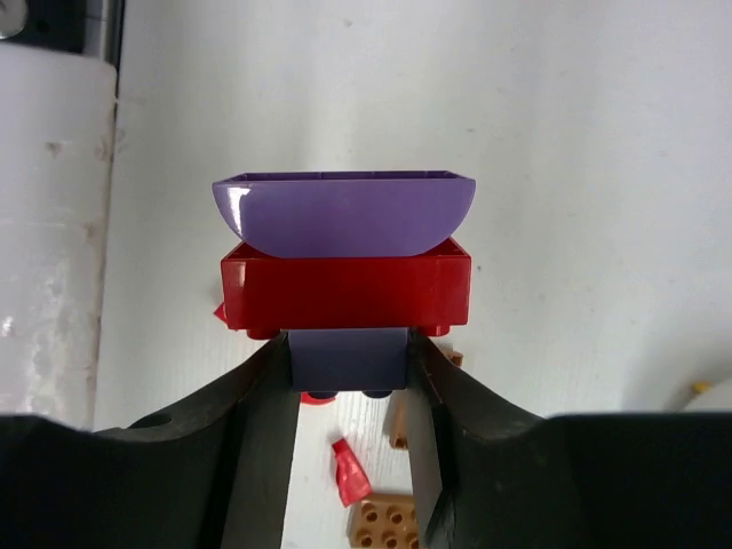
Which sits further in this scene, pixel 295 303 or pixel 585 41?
pixel 585 41

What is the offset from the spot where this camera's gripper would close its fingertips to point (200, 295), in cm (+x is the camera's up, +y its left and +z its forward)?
(0.9, 8.8, 10.3)

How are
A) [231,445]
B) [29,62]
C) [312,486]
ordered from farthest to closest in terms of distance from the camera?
[312,486], [29,62], [231,445]

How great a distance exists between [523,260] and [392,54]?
149 mm

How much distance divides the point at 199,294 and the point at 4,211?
0.103 metres

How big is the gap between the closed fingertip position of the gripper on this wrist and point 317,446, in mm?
151

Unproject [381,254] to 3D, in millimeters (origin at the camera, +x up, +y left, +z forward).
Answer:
(6, -3, 113)

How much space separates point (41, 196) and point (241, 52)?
0.129 metres

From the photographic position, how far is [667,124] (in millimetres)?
304

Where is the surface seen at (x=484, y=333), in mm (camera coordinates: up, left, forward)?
(-36, -74, 289)

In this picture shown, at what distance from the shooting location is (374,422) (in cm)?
27.8

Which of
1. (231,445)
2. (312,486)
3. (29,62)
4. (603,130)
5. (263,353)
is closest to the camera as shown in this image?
(231,445)

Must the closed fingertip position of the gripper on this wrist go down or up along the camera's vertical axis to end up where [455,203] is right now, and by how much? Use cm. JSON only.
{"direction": "up", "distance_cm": 3.7}

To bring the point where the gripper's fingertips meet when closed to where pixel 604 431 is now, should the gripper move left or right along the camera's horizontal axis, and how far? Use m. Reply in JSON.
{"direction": "right", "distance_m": 0.023}

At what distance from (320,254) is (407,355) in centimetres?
3.6

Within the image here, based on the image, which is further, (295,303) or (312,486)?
(312,486)

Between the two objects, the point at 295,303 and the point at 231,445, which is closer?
the point at 231,445

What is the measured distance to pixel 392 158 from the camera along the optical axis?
0.268 meters

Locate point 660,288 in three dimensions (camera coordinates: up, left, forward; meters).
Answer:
(-0.008, -0.205, 0.313)

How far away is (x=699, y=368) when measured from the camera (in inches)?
12.83

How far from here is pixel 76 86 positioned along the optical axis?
0.751 feet

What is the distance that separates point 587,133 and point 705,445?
0.304 metres

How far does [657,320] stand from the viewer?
1.033ft

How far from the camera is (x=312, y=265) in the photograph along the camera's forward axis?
114 millimetres

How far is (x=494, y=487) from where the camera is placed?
0.051 metres

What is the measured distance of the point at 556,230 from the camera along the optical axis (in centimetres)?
29.3

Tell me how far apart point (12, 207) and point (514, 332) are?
0.292 m
